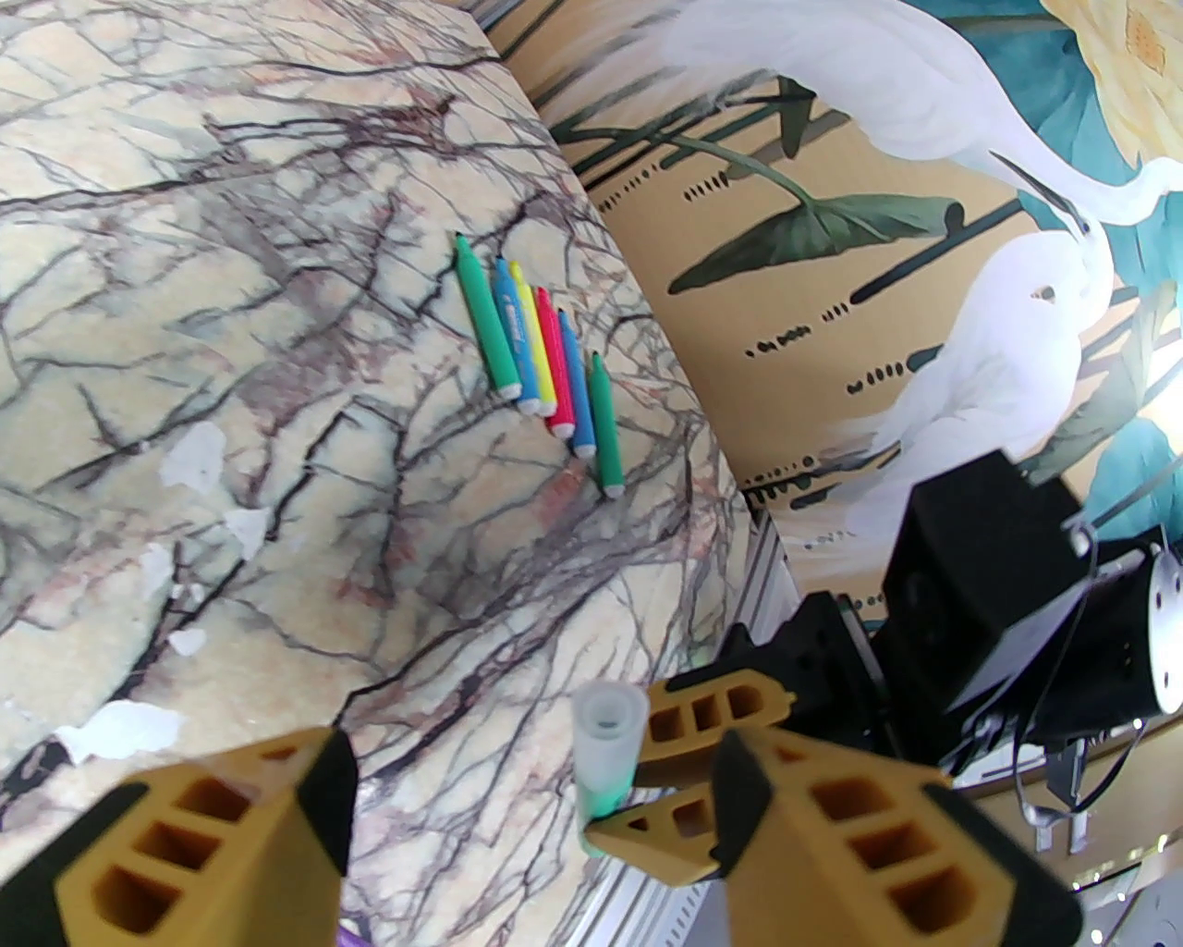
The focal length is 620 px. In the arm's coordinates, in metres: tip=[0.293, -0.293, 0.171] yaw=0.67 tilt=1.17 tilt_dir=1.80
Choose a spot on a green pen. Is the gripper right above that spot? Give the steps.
Green pen: at (474, 284)
Going straight down, the gripper lands at: (201, 729)
Gap right in the picture ≈ 0.116 m
Gap up in the picture ≈ 0.285 m
Picture right, in the arm's axes = (cos(yaw), sin(yaw)) = (cos(0.67), sin(0.67)) = (0.784, 0.621)
Picture up, in the arm's axes = (-sin(yaw), cos(yaw)) = (-0.621, 0.784)
Move = gap right × picture right + gap up × picture up = 0.116 × (0.784, 0.621) + 0.285 × (-0.621, 0.784) = (-0.086, 0.295) m
Target = tip + move = (0.293, -0.293) + (-0.086, 0.295) = (0.207, 0.002) m
Length of the move = √((-0.086)² + 0.295²) = 0.307 m
Lined up (within 0.02 m)? 0.307 ≥ 0.02, so no
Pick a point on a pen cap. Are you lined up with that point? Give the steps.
Pen cap: at (610, 711)
Going straight down, the gripper lands at: (201, 729)
Gap right in the picture ≈ 0.030 m
Gap up in the picture ≈ 0.007 m
Picture right, in the arm's axes = (cos(yaw), sin(yaw)) = (cos(0.67), sin(0.67)) = (0.784, 0.621)
Picture up, in the arm's axes = (-sin(yaw), cos(yaw)) = (-0.621, 0.784)
Move = gap right × picture right + gap up × picture up = 0.030 × (0.784, 0.621) + 0.007 × (-0.621, 0.784) = (0.019, 0.024) m
Target = tip + move = (0.293, -0.293) + (0.019, 0.024) = (0.312, -0.269) m
Length of the move = √(0.019² + 0.024²) = 0.031 m
Lined up (within 0.02 m)? 0.031 ≥ 0.02, so no
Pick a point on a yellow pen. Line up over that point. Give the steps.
Yellow pen: at (548, 392)
Going straight down, the gripper lands at: (201, 729)
Gap right in the picture ≈ 0.185 m
Gap up in the picture ≈ 0.231 m
Picture right, in the arm's axes = (cos(yaw), sin(yaw)) = (cos(0.67), sin(0.67)) = (0.784, 0.621)
Picture up, in the arm's axes = (-sin(yaw), cos(yaw)) = (-0.621, 0.784)
Move = gap right × picture right + gap up × picture up = 0.185 × (0.784, 0.621) + 0.231 × (-0.621, 0.784) = (0.002, 0.296) m
Target = tip + move = (0.293, -0.293) + (0.002, 0.296) = (0.295, 0.003) m
Length of the move = √(0.002² + 0.296²) = 0.296 m
Lined up before moving (within 0.02 m)? 0.296 ≥ 0.02, so no
